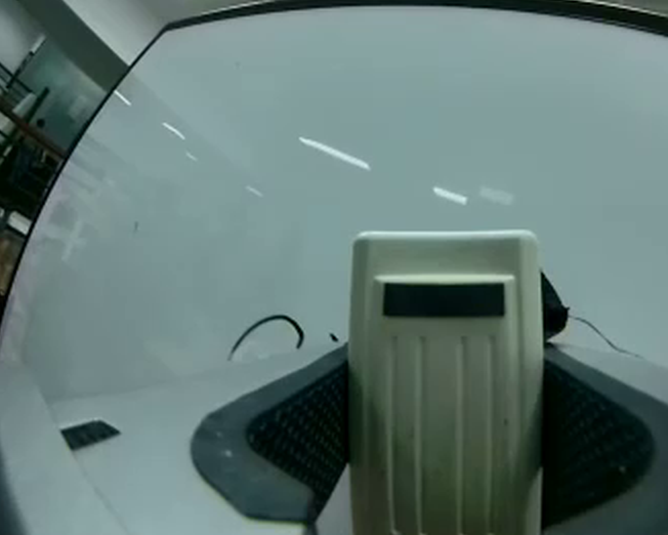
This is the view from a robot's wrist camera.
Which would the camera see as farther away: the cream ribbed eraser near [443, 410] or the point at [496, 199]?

The point at [496, 199].

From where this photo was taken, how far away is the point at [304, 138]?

Approx. 0.197 m.

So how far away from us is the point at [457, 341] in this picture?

Approx. 0.078 m.

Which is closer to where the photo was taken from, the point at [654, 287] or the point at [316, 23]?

The point at [654, 287].

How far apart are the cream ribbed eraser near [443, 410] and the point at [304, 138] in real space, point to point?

Approx. 0.176 m.

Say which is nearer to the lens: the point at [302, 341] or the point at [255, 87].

The point at [302, 341].

